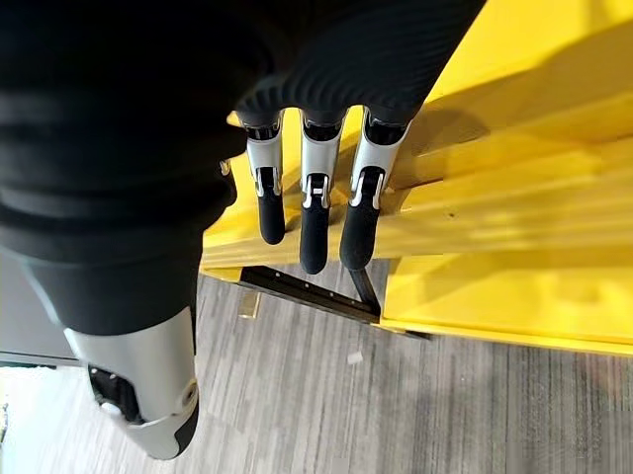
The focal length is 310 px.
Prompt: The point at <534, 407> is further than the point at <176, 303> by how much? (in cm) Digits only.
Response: 51.7

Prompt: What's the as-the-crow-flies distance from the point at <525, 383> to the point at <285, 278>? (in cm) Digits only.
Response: 53.6

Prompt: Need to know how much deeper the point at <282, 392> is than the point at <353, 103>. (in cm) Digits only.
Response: 81.5

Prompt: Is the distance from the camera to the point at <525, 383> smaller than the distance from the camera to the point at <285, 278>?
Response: no

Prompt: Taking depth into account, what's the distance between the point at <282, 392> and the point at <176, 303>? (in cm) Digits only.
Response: 92.2

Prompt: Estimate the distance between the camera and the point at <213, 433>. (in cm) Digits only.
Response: 98.5

